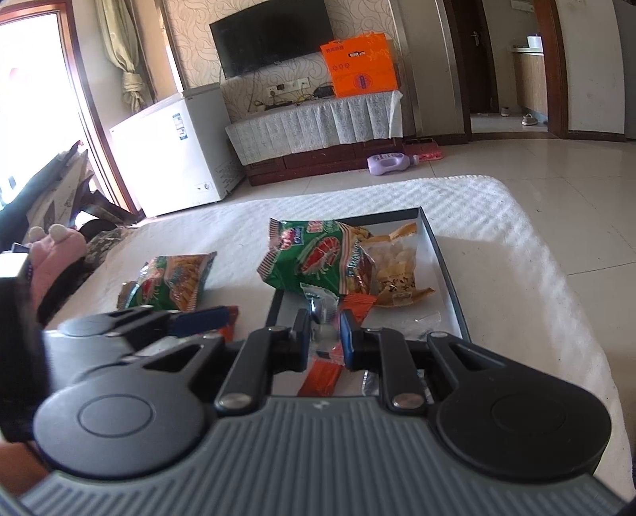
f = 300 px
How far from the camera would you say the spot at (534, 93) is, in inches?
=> Somewhere near 83.3 in.
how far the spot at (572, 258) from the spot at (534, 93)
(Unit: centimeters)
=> The distance is about 238.0 cm.
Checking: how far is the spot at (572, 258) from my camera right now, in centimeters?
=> It's about 80.1 cm away.
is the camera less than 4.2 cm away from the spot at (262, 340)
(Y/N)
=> N
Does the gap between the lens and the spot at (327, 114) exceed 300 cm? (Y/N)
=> N
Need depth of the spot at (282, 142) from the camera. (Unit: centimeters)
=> Somewhere near 192.3 cm.
